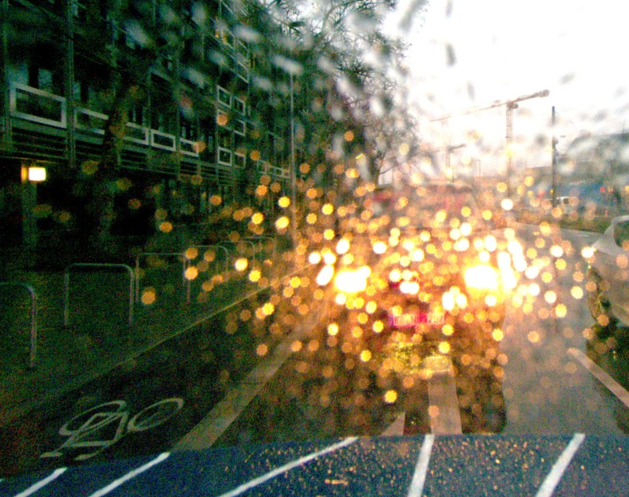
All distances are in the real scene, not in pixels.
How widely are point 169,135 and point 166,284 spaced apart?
15.8 meters

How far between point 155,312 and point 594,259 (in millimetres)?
6909

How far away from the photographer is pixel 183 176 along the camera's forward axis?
86.9ft

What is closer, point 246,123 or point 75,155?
point 75,155

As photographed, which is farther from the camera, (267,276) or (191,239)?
(191,239)

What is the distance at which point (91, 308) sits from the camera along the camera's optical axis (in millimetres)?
9064

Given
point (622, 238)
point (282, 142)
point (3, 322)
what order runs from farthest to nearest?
point (282, 142), point (3, 322), point (622, 238)

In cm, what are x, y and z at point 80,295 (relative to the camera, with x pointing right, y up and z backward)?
(-427, -86, -1026)

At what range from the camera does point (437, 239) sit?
198 inches

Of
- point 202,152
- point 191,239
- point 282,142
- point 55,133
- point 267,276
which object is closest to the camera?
point 267,276

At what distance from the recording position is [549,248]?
14291 millimetres

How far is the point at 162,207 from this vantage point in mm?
26751

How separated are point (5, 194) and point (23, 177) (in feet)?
18.6

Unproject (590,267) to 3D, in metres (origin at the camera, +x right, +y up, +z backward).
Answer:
(3.56, -0.28, -5.05)

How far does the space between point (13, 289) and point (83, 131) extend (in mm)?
10186

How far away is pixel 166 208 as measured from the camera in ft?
90.7

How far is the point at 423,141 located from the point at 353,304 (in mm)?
58971

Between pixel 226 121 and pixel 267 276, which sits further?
pixel 226 121

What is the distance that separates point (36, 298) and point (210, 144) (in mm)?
24638

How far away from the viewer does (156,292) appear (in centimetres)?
1052

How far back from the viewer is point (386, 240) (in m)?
5.94

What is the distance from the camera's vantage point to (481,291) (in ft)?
13.6

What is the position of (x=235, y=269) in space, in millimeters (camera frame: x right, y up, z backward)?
(-1962, -549, -13601)
